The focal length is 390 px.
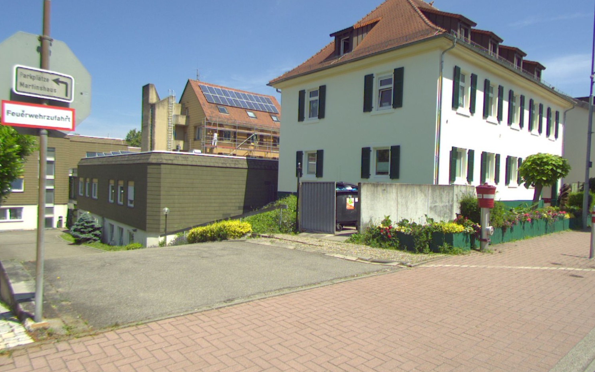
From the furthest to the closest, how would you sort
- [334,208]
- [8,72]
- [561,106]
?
[561,106]
[334,208]
[8,72]

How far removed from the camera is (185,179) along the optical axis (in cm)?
2330

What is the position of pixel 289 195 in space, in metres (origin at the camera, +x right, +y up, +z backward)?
(-0.31, -0.36, -15.28)

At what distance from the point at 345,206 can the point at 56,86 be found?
9.09m

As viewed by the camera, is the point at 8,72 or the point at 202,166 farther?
the point at 202,166

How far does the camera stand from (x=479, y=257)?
789 cm

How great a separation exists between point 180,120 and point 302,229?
3822 centimetres

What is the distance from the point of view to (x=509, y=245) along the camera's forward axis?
9.45m

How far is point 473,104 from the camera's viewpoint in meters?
20.0

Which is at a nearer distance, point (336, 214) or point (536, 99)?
point (336, 214)

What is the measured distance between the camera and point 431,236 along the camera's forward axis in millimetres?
8516

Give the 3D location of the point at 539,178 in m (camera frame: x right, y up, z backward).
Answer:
(10.71, 0.31, -18.10)

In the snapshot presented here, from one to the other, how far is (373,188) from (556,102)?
24122 mm

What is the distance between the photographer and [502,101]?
72.5ft

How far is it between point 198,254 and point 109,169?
23.1 m

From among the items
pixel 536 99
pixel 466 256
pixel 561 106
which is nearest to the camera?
pixel 466 256

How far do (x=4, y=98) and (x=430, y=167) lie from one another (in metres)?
16.9

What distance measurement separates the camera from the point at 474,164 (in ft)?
65.5

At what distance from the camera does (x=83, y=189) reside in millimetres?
33791

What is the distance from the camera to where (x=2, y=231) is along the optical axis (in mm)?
35807

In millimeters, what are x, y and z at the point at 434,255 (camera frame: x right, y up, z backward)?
(2632, -1295, -7767)

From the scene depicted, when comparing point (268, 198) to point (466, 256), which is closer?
point (466, 256)

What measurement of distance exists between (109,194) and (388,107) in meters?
20.6
